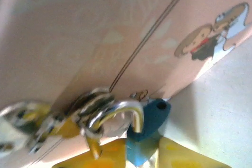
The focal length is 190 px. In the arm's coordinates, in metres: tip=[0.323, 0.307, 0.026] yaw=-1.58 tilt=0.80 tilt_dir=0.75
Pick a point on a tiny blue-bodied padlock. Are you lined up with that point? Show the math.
Tiny blue-bodied padlock: at (149, 118)
Where the gripper would land if lowered straight down: (142, 148)
Error right in the picture ≈ 0.010 m
Error up in the picture ≈ 0.016 m
Picture right, in the arm's axes = (cos(yaw), sin(yaw)) = (cos(-1.58), sin(-1.58)) = (-0.009, -1.000)
Picture up, in the arm's axes = (-sin(yaw), cos(yaw)) = (1.000, -0.009)
Move = error right × picture right + error up × picture up = 0.010 × (-0.009, -1.000) + 0.016 × (1.000, -0.009) = (0.016, -0.010) m
Goal = tip + move = (0.323, 0.307) + (0.016, -0.010) = (0.339, 0.297) m
Length of the move = √(0.016² + (-0.010)²) = 0.019 m
Lined up (within 0.02 m)? 0.019 < 0.02, so yes
